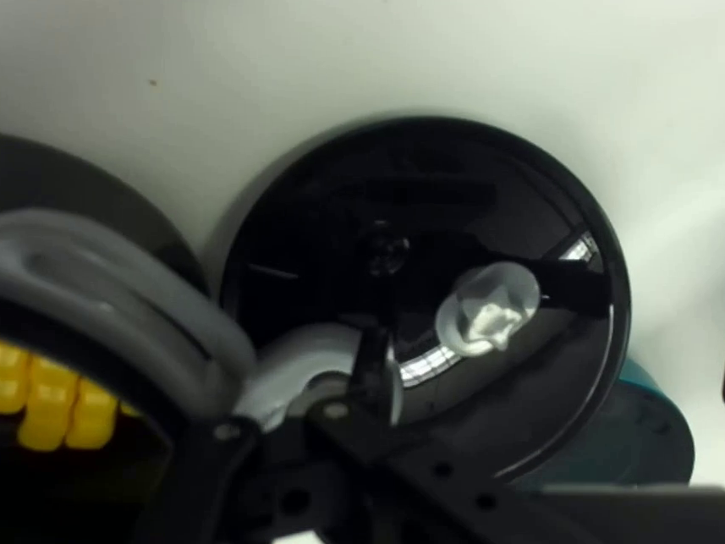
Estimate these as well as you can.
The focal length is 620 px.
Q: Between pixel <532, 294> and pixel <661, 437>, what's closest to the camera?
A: Pixel <532, 294>.
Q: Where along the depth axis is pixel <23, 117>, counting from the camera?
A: 0.166 metres.
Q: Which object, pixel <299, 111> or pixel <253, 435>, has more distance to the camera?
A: Pixel <299, 111>.
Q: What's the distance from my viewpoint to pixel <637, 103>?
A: 0.180 metres.
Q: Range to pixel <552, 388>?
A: 0.192 metres.
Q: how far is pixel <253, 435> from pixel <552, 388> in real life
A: 0.114 metres.
